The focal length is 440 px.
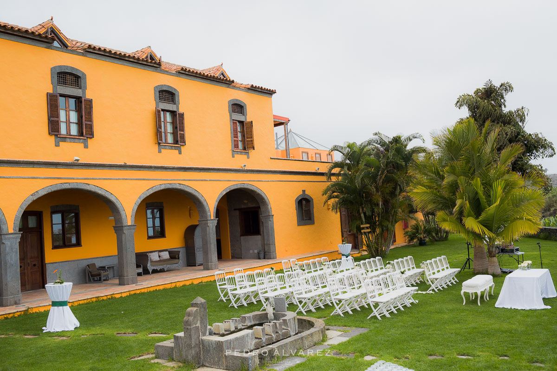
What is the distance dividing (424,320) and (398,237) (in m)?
20.6

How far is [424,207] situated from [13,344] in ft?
35.2

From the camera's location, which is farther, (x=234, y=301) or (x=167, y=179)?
(x=167, y=179)

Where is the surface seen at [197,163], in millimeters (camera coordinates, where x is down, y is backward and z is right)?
(-793, -16219, -2958)

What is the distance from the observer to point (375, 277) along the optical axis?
38.0 ft

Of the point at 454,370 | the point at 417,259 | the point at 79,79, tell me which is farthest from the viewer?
the point at 417,259

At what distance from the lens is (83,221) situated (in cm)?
1519

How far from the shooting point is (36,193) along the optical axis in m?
11.9

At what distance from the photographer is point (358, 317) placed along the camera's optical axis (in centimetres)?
853

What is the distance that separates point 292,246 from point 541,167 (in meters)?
15.6

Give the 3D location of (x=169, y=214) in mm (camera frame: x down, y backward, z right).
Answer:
(1177, -17906, -4433)

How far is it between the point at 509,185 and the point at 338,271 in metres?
5.19

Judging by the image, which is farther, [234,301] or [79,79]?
[79,79]

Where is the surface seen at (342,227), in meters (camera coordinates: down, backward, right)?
(2.12, -22.50, 3.25)

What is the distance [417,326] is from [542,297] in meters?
3.43

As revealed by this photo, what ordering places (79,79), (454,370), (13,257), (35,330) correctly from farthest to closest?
(79,79) > (13,257) > (35,330) > (454,370)

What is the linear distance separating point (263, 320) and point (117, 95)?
9.67 metres

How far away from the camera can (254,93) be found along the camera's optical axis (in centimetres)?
1886

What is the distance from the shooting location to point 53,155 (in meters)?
12.5

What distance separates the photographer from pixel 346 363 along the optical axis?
18.9 feet

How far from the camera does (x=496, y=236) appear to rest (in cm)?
1123

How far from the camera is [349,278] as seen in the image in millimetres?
11062
